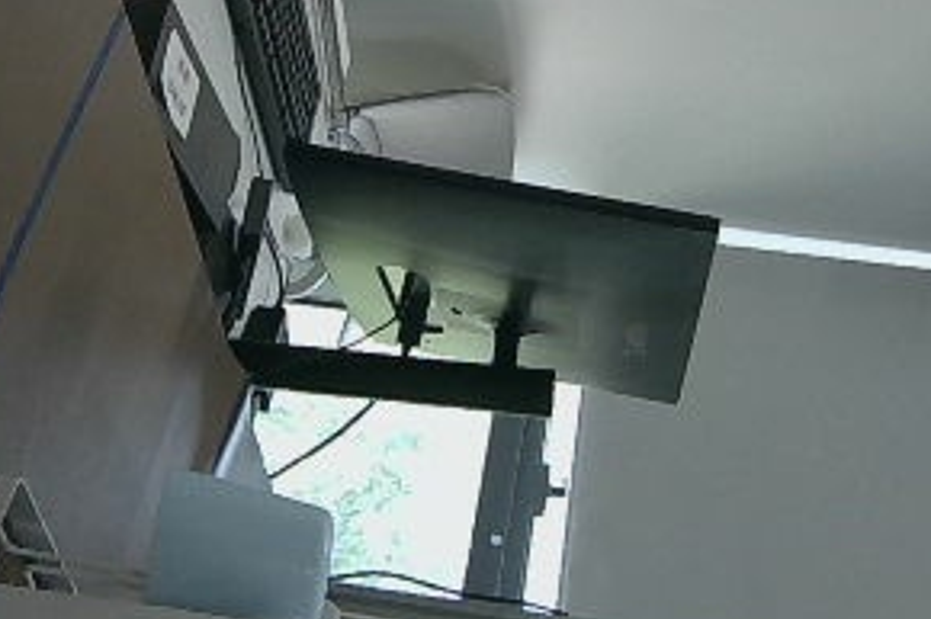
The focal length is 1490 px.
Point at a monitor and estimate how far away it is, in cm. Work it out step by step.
Position in the image: (499, 274)
Opposite edges: (312, 241), (697, 311)
Apparent size = √((697 - 312)² + (311 - 241)²) = 391 px
Physical size ≈ 31.5 cm
Depth = focal length × physical size / apparent size = 1490 × 31.5 / 391 = 120.0 cm
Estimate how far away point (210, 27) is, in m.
1.320
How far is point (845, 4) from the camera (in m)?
2.419
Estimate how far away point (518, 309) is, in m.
1.258
